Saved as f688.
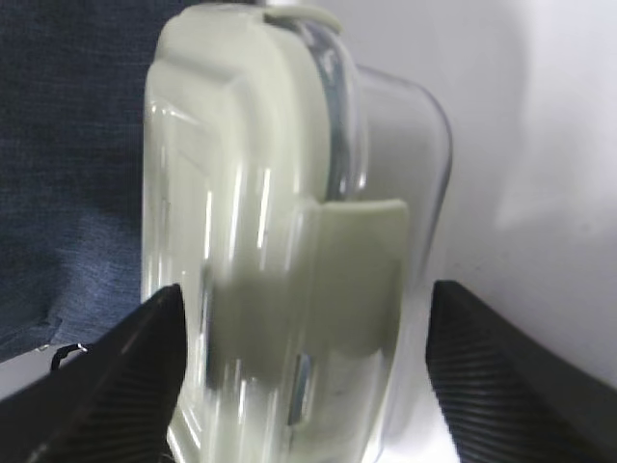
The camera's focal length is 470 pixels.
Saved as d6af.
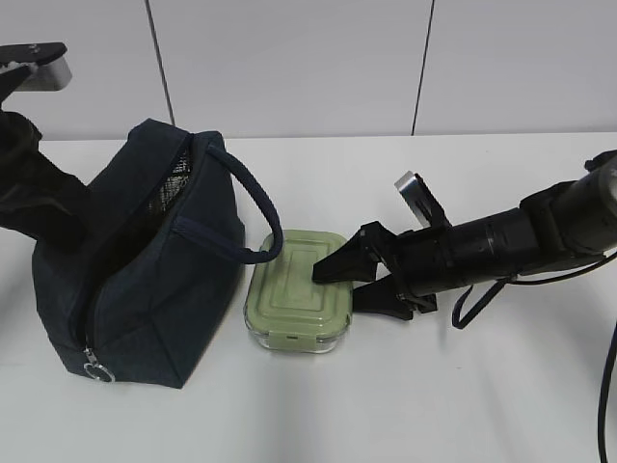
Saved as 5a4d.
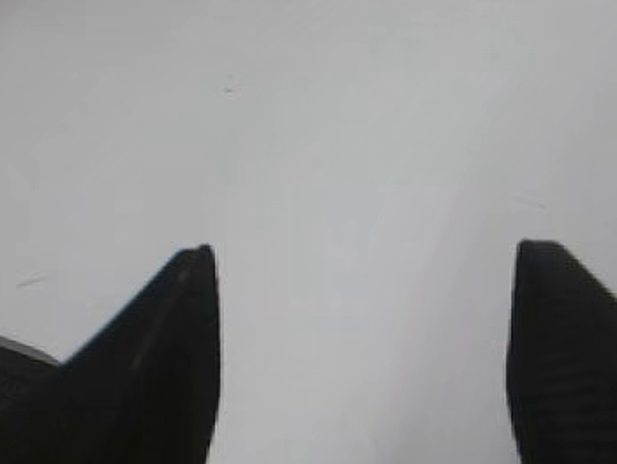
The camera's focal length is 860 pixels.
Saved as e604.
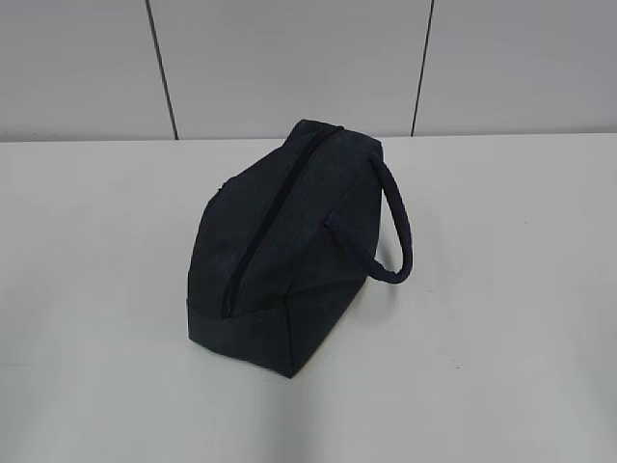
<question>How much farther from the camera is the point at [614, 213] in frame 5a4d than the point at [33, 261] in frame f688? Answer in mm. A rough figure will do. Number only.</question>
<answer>152</answer>
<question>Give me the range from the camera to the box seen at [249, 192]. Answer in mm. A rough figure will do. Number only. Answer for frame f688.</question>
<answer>98</answer>
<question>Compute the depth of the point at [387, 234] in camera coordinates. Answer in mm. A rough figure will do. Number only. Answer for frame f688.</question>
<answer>98</answer>
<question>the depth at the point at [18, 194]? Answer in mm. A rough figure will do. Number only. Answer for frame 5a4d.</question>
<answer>402</answer>
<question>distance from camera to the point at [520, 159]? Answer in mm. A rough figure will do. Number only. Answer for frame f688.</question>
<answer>117</answer>
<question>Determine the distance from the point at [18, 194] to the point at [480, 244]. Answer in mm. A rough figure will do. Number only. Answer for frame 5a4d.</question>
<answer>207</answer>
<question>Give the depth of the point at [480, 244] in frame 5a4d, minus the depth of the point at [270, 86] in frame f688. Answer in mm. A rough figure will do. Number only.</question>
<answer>274</answer>
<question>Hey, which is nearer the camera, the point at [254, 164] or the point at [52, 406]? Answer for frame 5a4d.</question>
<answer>point at [52, 406]</answer>
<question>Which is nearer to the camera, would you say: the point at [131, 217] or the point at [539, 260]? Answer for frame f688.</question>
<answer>point at [539, 260]</answer>
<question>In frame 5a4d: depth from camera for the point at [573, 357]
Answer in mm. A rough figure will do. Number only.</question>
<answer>93</answer>
